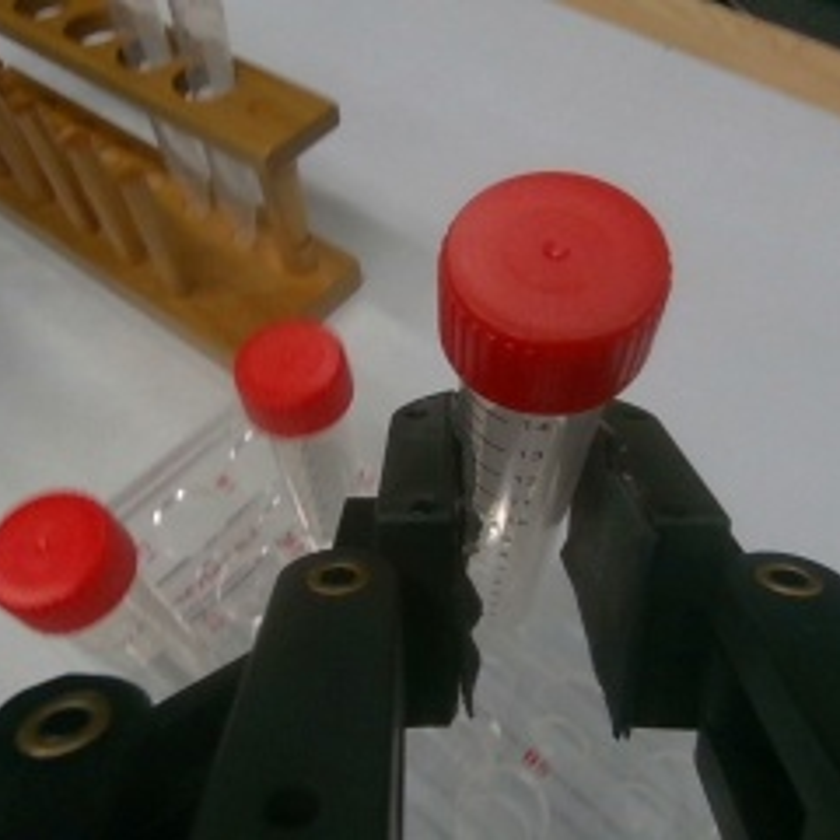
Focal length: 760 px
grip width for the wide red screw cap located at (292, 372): 1.9 cm
